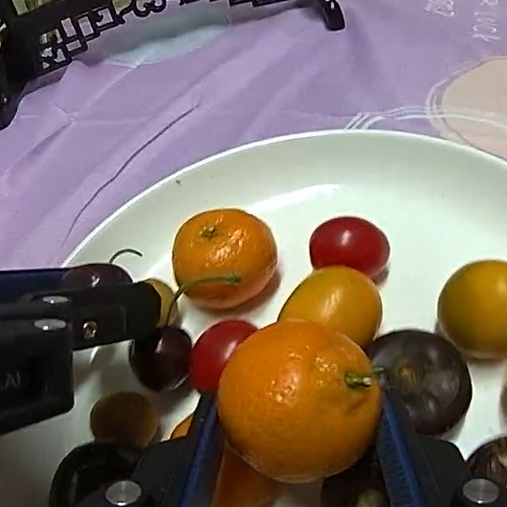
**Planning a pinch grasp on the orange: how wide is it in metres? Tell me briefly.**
Around 0.038 m across.

